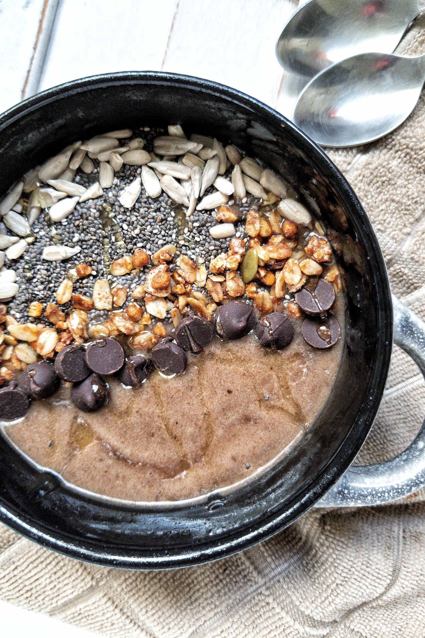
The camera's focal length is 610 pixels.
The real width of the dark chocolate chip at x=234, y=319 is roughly 1cm.
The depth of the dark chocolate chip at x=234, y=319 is 15cm.
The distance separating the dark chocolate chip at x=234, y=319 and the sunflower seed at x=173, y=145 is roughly 5cm.
